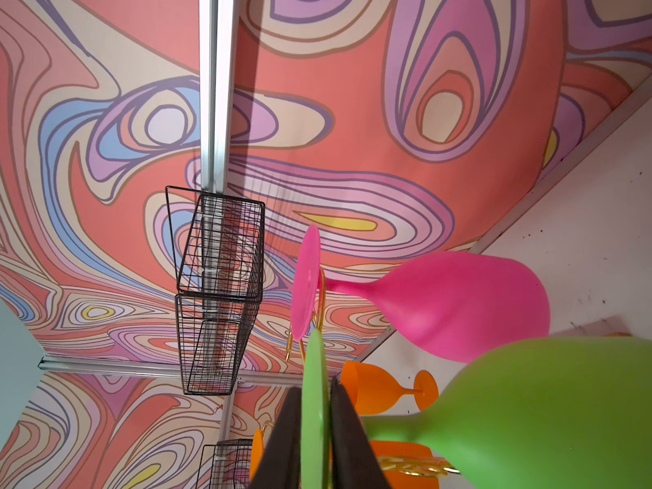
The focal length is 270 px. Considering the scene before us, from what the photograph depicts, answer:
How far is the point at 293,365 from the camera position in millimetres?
966

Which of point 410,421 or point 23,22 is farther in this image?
point 23,22

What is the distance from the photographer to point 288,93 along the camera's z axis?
32.6cm

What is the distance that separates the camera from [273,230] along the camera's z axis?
49.4 centimetres

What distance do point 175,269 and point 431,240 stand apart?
52.0cm

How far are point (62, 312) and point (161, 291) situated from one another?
306 millimetres

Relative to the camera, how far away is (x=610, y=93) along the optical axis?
0.341m

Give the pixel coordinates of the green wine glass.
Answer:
(570, 415)

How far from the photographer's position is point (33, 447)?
70.5 cm

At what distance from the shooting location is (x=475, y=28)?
0.289m

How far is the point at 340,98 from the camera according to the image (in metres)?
0.334

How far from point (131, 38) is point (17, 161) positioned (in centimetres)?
28.0

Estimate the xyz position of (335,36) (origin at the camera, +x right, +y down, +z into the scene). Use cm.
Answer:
(0.9, -20.4, 28.7)

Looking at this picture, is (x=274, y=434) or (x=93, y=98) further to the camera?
(x=93, y=98)

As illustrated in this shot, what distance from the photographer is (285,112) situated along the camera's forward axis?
0.342 m

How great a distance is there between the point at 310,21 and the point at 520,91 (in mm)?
255

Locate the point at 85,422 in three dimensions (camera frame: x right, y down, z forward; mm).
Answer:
(-711, 493, 769)

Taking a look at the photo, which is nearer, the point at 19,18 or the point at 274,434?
the point at 274,434
